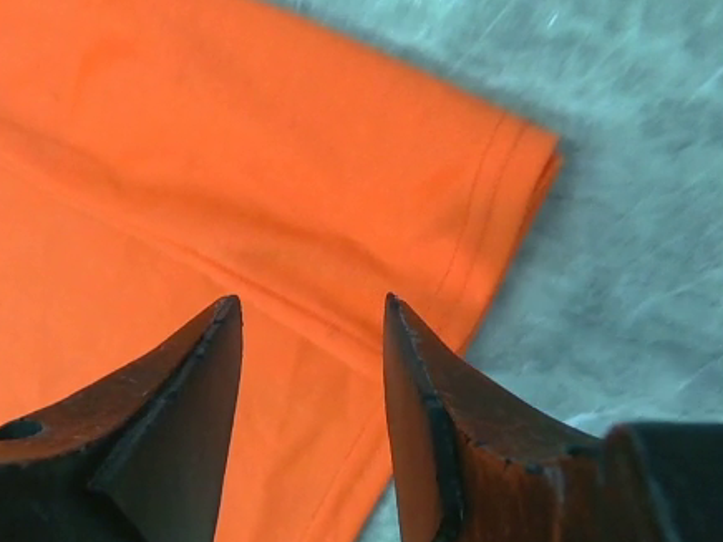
(1) Is the surface at [231, 324] located more distant from the camera compared to the surface at [514, 227]?
(1) Yes
(2) No
Solution: 2
(2) please estimate depth for the surface at [602, 362]
(1) 20.2 cm
(2) 12.4 cm
Solution: 1
(3) Estimate how far from the lens the surface at [632, 73] is.
(1) 9.4 cm
(2) 17.7 cm
Solution: 2
(4) As seen in the photo, which lies farther from the camera: the surface at [344, 503] or the surface at [150, 521]?
(1) the surface at [344, 503]
(2) the surface at [150, 521]
Solution: 1
(5) What's the depth to the surface at [43, 30]?
(1) 11.3 cm
(2) 23.9 cm
Solution: 2
(6) Any idea how far the surface at [43, 30] is from the surface at [231, 324]?
(1) 17.5 cm
(2) 47.2 cm
(3) 77.6 cm
(4) 28.8 cm
Solution: 1
(7) Tell me how far it is between the surface at [514, 227] and the surface at [632, 73].
(1) 5.2 cm
(2) 3.1 cm
Solution: 1
